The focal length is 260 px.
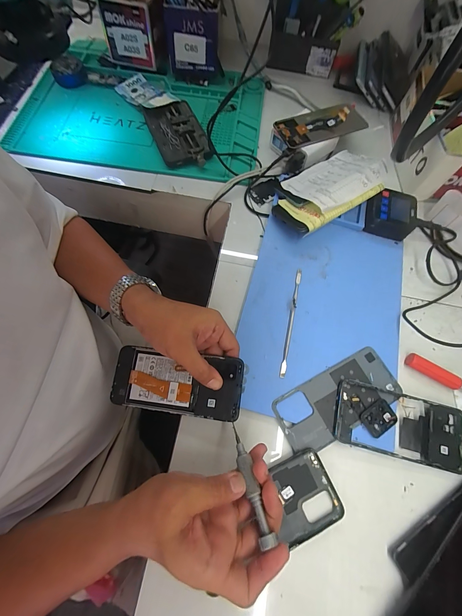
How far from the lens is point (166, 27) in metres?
0.473

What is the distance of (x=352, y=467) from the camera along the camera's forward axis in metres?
0.313

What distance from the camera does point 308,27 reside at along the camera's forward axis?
0.515m

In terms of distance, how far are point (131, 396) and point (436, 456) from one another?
1.234 feet

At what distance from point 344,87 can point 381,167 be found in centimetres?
29.4

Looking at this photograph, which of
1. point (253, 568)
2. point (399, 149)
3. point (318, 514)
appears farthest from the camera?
point (399, 149)

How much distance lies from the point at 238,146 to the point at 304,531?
22.66 inches

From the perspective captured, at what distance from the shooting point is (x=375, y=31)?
0.617m

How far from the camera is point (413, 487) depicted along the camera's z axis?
308 millimetres

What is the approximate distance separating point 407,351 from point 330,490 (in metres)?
0.212

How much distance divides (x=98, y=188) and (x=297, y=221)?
351 mm

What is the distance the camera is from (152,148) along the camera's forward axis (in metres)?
0.471

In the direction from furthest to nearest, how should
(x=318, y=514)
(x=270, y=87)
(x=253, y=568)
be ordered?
(x=270, y=87)
(x=318, y=514)
(x=253, y=568)

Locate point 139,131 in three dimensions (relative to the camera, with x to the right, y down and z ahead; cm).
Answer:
(-16.9, -32.5, 48.4)

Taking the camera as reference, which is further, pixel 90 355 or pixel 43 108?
pixel 43 108

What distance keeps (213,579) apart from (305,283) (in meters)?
0.327

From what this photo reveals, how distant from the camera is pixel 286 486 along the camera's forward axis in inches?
11.72

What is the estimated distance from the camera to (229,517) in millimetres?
241

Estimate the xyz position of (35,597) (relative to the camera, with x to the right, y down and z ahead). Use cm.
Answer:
(-17.3, 25.6, 23.3)

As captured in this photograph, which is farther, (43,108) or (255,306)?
(43,108)

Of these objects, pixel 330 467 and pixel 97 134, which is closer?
pixel 330 467

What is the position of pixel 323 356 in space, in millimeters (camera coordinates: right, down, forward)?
(123, 65, 351)

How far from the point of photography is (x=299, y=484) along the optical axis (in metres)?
0.299
